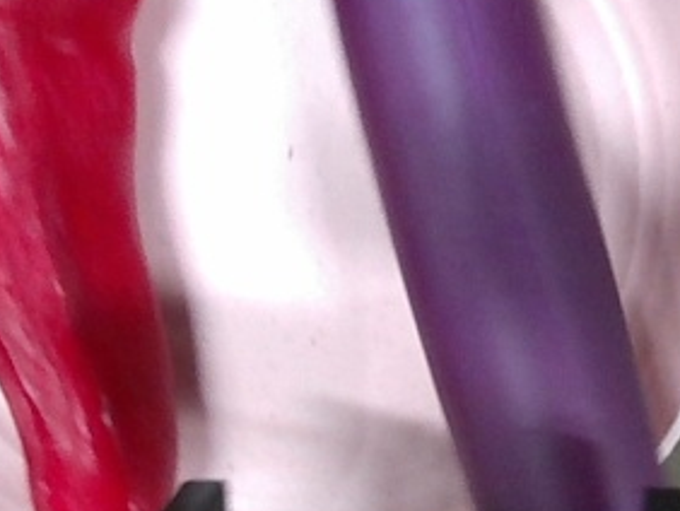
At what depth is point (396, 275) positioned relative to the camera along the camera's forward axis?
0.696 feet

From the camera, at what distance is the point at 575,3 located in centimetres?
19.4

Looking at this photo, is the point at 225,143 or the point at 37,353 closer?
the point at 37,353

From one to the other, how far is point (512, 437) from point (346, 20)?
0.261 ft

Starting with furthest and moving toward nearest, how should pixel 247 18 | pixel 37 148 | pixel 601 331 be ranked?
pixel 247 18, pixel 37 148, pixel 601 331

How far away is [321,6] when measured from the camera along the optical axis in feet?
0.676

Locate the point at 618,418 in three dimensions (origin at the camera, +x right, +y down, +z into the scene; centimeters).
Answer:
(4.9, 2.9, 16.1)

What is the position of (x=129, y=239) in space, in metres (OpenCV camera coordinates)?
(-0.042, -0.004, 0.200)

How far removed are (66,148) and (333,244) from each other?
59 millimetres

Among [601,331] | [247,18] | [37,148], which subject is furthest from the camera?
[247,18]

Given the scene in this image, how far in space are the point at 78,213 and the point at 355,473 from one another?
0.084 meters

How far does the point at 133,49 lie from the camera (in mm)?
211

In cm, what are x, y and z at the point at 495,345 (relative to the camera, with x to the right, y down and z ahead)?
(2.7, 1.6, 16.1)

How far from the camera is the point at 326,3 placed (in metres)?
0.206

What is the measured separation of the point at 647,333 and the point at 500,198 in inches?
2.42

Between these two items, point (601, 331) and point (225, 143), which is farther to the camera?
point (225, 143)

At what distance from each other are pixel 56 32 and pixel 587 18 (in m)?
0.106

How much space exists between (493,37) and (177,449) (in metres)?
0.114

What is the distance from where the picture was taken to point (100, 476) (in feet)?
0.647

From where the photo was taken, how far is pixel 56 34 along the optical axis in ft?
0.606

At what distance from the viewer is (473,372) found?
165 mm

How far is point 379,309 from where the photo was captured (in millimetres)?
214
